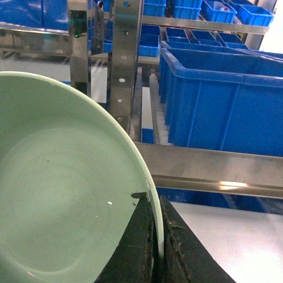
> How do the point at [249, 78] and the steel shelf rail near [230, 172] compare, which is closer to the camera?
the point at [249, 78]
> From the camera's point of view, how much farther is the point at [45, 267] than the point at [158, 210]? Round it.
4 cm
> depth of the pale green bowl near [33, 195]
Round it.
13 cm
